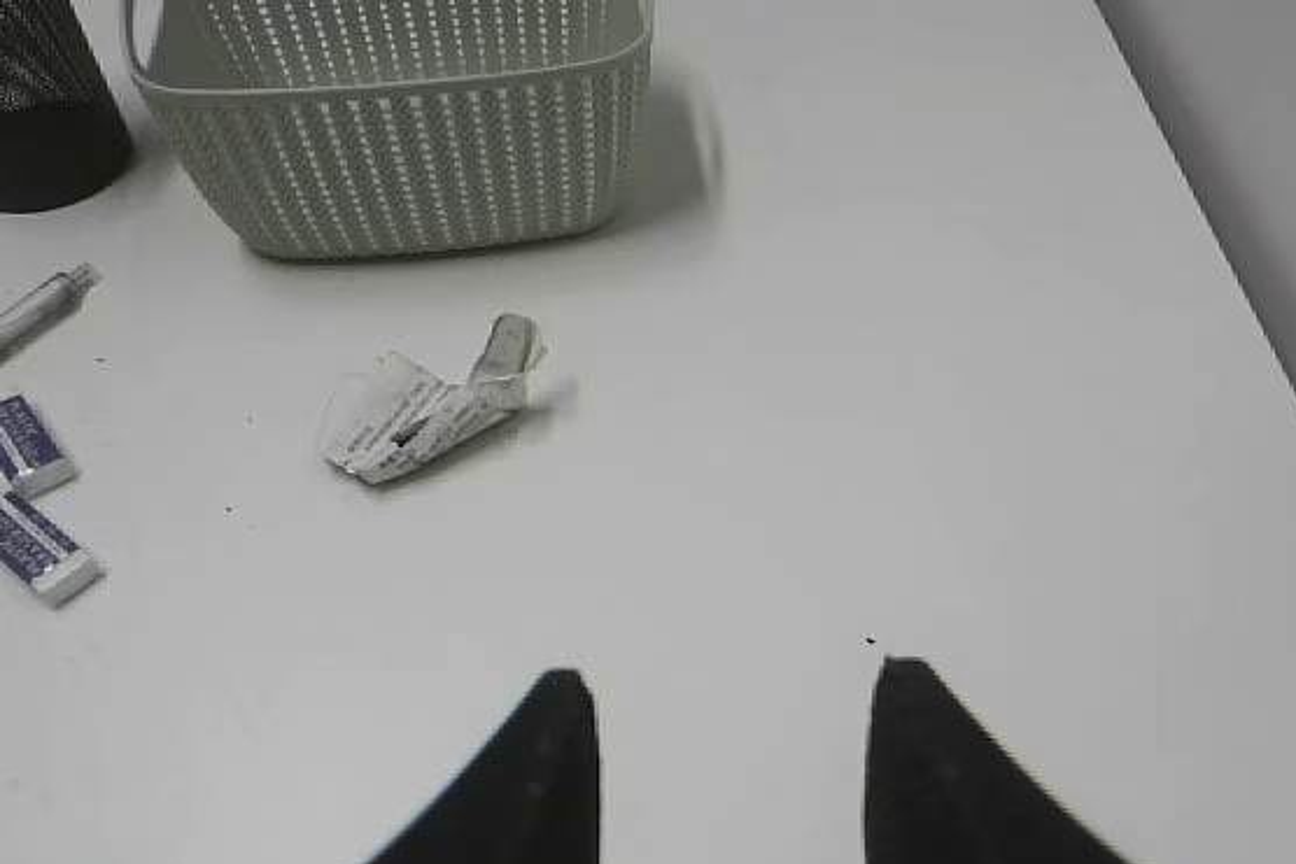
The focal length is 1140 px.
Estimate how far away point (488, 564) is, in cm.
40.8
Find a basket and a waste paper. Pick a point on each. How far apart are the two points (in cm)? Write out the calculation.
Basket: pixel (397, 140), depth ≈ 45.3 cm
Waste paper: pixel (432, 408), depth ≈ 43.1 cm
Gap across the image ≈ 10.9 cm
Depth gap = 45.3 - 43.1 = 2.2 cm
Total distance = √(gap across the image² + depth gap²) = √(10.9² + 2.2²) = 11.1 cm
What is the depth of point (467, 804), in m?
0.09
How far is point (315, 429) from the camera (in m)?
0.45
